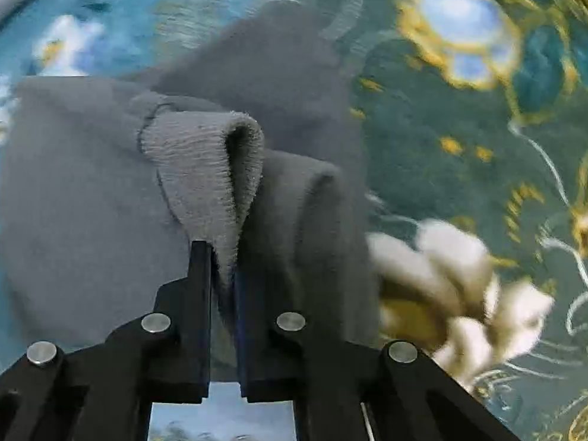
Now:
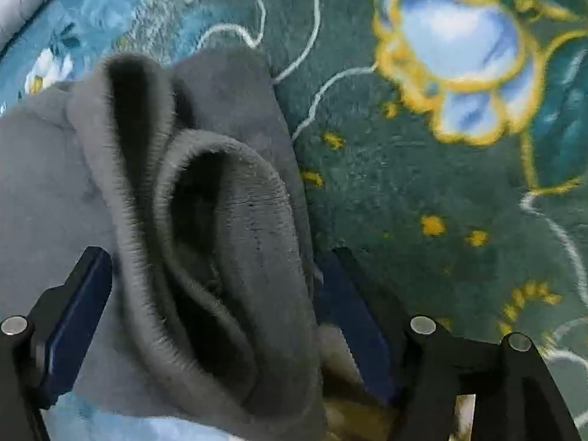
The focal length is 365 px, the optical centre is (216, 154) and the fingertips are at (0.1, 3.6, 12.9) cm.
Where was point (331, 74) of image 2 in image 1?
[366, 37]
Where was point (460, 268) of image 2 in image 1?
[472, 175]
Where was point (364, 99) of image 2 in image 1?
[393, 56]
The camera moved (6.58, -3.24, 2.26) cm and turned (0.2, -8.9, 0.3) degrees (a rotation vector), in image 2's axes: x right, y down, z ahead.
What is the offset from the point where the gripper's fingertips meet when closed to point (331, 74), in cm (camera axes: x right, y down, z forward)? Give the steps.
Match in image 1: (366, 37)
Lens distortion: too large to triangulate
Depth by eye ≈ 15.4 cm
Right of the camera ≈ 5.1 cm
Down from the camera ≈ -3.6 cm
Offset = (right, down, depth) - fingertips = (5.1, -3.6, 15.4) - (0.1, 3.6, 12.9) = (5.0, -7.2, 2.5) cm
Between the fingers? no
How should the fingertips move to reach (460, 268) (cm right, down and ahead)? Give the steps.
Match in image 1: (472, 175)
Lens distortion: too large to triangulate
Depth by eye ≈ 11.4 cm
Right of the camera ≈ 9.5 cm
Down from the camera ≈ 4.4 cm
Offset = (right, down, depth) - fingertips = (9.5, 4.4, 11.4) - (0.1, 3.6, 12.9) = (9.4, 0.8, -1.5) cm
Between the fingers? no
